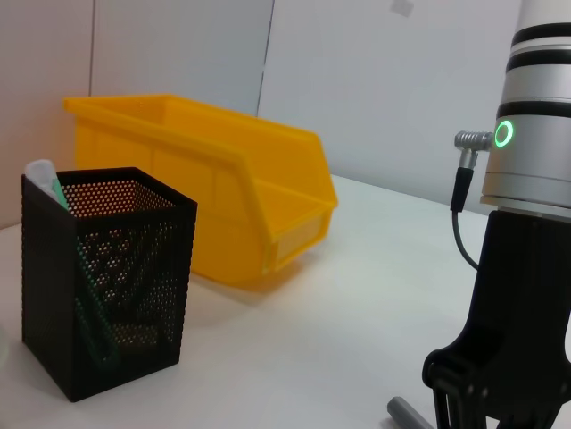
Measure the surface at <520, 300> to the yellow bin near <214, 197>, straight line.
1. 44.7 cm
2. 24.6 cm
2
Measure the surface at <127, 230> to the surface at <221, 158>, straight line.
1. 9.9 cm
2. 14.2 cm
2
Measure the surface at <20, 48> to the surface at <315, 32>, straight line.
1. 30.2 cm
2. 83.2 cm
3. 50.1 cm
3
